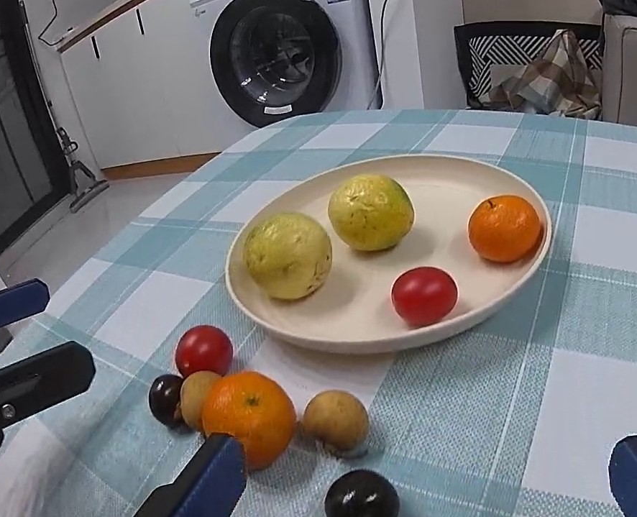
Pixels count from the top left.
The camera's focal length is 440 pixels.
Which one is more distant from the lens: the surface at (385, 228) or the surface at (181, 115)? surface at (181, 115)
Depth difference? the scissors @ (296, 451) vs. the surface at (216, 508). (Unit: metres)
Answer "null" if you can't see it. null
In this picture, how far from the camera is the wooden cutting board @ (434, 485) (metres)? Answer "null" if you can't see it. null
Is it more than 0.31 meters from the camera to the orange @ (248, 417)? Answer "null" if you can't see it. No.
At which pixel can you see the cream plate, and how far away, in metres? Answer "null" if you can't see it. (509, 293), 0.183 meters
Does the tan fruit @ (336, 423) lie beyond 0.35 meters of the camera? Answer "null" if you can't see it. No.
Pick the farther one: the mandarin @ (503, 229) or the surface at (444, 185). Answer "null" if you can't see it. surface at (444, 185)
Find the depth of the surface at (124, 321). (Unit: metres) 0.303
